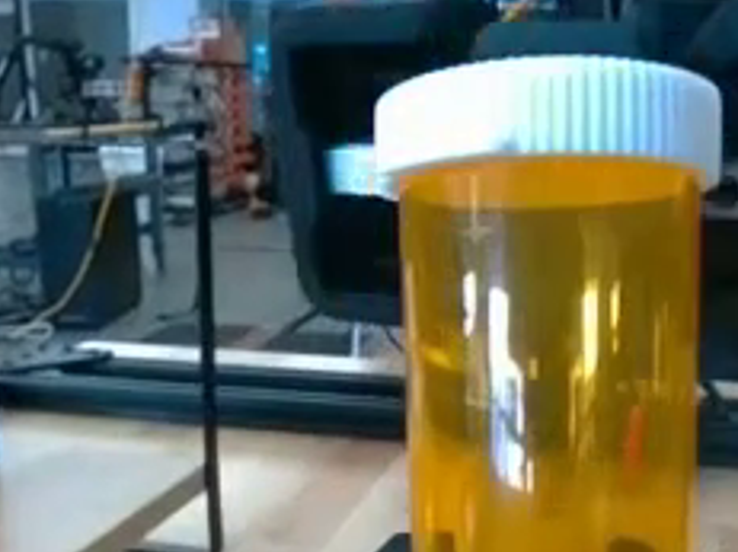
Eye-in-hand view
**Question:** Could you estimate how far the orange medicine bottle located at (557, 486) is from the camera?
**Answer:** Its depth is about 2.9 in.

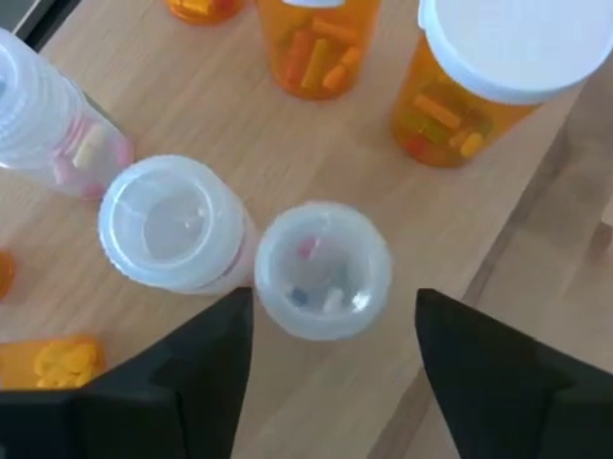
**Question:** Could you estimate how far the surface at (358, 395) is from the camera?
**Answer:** Its depth is about 6.8 in.

